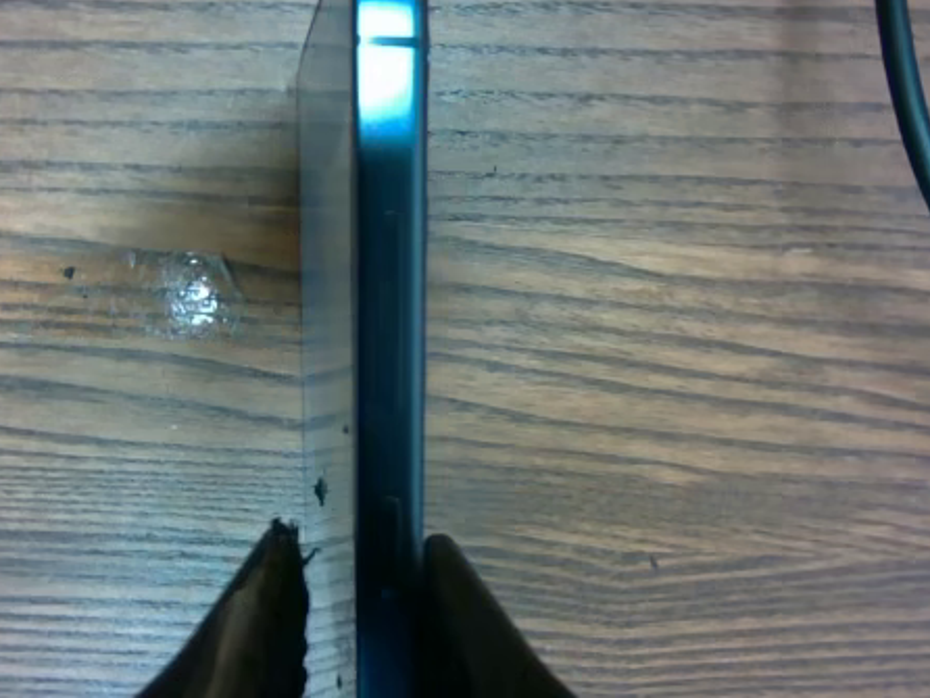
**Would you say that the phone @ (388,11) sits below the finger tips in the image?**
No.

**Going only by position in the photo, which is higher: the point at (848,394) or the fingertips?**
The point at (848,394).

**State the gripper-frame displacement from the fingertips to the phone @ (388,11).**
Right 0.001m, up 0.071m, back 0.006m.

